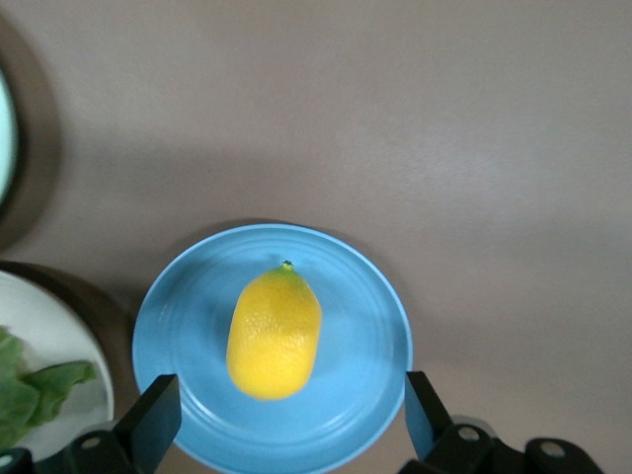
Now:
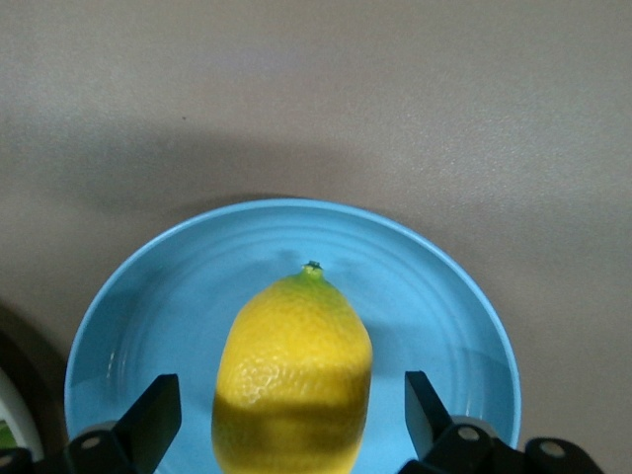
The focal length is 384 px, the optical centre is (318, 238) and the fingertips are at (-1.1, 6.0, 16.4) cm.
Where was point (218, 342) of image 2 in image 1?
[231, 304]
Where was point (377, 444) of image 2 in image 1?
[325, 377]
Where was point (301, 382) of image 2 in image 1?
[279, 325]
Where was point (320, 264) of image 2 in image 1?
[291, 262]
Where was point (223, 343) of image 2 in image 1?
[234, 304]
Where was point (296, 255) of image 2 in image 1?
[278, 256]
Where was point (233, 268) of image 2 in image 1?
[239, 263]
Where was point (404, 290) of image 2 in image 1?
[344, 280]
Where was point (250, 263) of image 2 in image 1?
[249, 260]
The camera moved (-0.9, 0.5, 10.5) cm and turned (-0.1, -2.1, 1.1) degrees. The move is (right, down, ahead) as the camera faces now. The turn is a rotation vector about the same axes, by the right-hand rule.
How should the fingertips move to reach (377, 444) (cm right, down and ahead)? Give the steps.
In image 1: (325, 377)
Lens distortion: small
Corrected for the turn = (325, 377) rotated by (0.1, 2.1, -1.1) degrees = (342, 376)
Disparity in y = 376 - 444 = -68 px
Pixels from centre = 376 - 238 = 138 px
Depth = (focal length · move down - pixels from centre · move ahead) / disparity = (384 · 0.5 - 138 · 10.5) / (-68) = (192 - 1449) / (-68) = -1257 / (-68) = 18.5 cm
Right of the camera ≈ 2.9 cm
Down from the camera ≈ 10.1 cm
Offset = (right, down, depth) - fingertips = (2.9, 10.1, 18.5) - (-1.1, 6.0, 16.4) = (4.0, 4.1, 2.1) cm
Is that point where the fingertips would close? no
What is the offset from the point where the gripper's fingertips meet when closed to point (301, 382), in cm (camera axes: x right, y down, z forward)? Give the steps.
In image 1: (279, 325)
Lens distortion: small
Corrected for the turn = (279, 325) rotated by (0.1, 2.1, -1.1) degrees = (295, 325)
Disparity in y = 325 - 382 = -57 px
Pixels from centre = 325 - 238 = 87 px
Depth = (focal length · move down - pixels from centre · move ahead) / disparity = (384 · 0.5 - 87 · 10.5) / (-57) = (192 - 913.5) / (-57) = -721.5 / (-57) = 12.7 cm
Right of the camera = (x - centre x) · depth / focal length = (301 - 318) · 12.7 / 384 = -0.6 cm
Down from the camera = (y - centre y) · depth / focal length = (382 - 238) · 12.7 / 384 = 4.8 cm
Offset = (right, down, depth) - fingertips = (-0.6, 4.8, 12.7) - (-1.1, 6.0, 16.4) = (0.5, -1.2, -3.7) cm
Is that point where the fingertips would close? maybe
